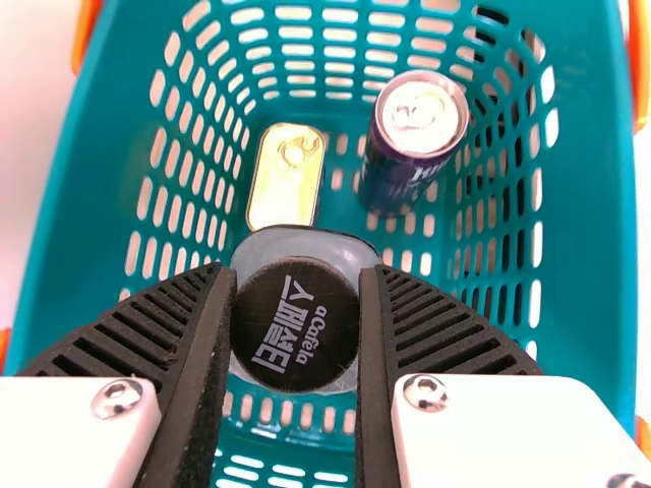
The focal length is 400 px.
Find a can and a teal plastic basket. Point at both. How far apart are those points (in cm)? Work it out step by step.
Can: pixel (421, 112), depth: about 23.3 cm
Teal plastic basket: pixel (523, 228), depth: about 24.1 cm
Offset across the image: about 9.3 cm
Depth offset = 24.1 - 23.3 = 0.8 cm
Total distance = sqrt(offset across the image^2 + depth offset^2) = sqrt(9.3^2 + 0.8^2) = 9.3 cm
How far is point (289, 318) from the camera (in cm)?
11.3
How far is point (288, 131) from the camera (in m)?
0.339
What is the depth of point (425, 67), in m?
0.318
